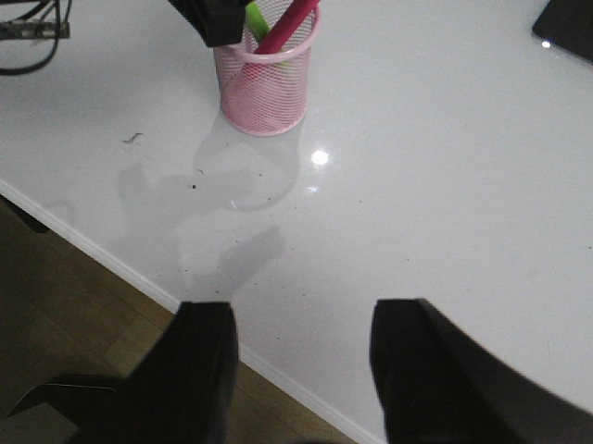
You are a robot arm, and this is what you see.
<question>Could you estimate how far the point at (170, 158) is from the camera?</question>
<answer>about 39.9 centimeters</answer>
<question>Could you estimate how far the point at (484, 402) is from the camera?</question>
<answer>about 7.0 centimeters</answer>
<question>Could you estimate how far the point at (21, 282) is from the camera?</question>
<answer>about 107.8 centimeters</answer>
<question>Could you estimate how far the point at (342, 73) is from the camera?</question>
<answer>about 45.1 centimeters</answer>
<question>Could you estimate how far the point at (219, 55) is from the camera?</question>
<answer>about 34.6 centimeters</answer>
